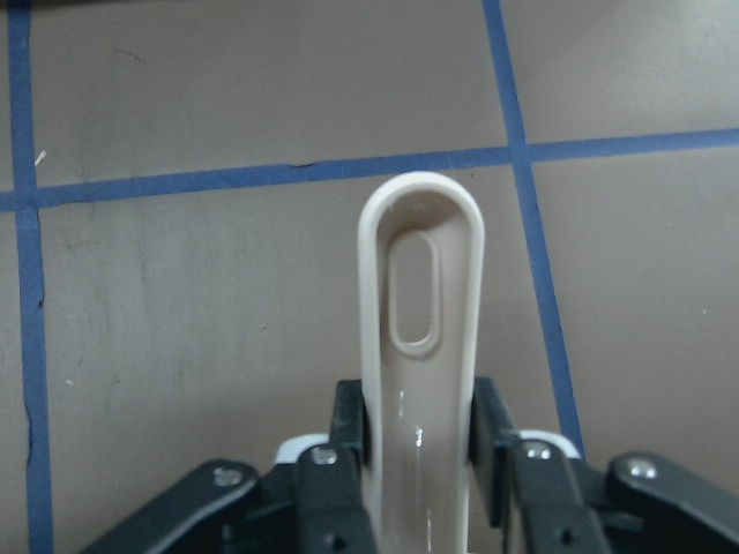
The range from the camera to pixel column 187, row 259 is 9.9 in.
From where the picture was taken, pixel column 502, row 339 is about 10.2 in away.
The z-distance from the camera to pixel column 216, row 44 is 10.7 in.
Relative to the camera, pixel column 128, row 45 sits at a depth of 10.5 in.
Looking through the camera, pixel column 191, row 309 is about 9.8 in away.
